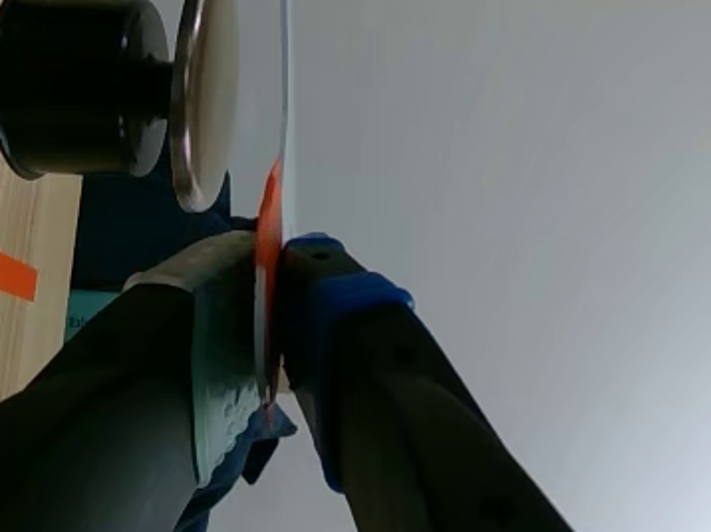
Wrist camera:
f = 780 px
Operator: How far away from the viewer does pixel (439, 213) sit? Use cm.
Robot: The camera is 108.4 cm from pixel (439, 213).
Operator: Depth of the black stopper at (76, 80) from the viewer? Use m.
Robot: It's about 0.140 m away.
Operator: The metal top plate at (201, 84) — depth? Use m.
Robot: Estimated at 0.145 m.
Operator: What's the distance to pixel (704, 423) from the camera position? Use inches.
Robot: 50.2 in from the camera.
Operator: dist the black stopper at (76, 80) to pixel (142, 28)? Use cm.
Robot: Approximately 1.7 cm.
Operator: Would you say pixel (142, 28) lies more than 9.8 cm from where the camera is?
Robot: Yes.
